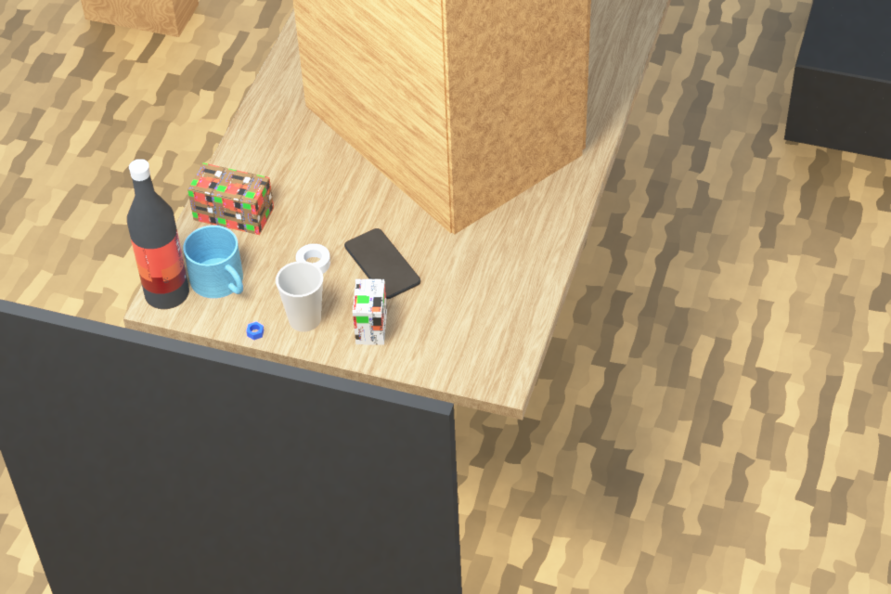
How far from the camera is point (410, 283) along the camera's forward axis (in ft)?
10.15

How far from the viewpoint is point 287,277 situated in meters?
3.02

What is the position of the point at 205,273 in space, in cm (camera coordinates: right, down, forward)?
(-39.7, -3.9, 304.9)

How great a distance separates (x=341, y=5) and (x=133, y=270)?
3.842ft

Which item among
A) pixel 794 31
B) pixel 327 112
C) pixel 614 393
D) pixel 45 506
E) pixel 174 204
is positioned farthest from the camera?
pixel 794 31

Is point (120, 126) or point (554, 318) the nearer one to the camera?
point (554, 318)

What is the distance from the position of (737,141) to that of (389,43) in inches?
57.27

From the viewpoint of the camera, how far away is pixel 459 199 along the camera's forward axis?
3121 millimetres

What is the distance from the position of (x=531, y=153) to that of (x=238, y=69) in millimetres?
1453

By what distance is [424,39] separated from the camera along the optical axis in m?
2.89

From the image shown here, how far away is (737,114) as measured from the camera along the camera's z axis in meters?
4.29

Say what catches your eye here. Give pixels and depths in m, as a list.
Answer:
- nut (252,328): 3.045 m
- bottle (156,243): 2.963 m

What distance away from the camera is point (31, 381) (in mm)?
2582

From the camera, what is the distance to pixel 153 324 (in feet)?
10.05

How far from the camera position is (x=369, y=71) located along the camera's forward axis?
3107 mm

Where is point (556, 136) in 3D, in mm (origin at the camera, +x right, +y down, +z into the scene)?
(192, -278, 3201)

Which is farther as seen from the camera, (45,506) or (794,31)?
(794,31)

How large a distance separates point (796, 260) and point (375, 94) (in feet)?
4.12
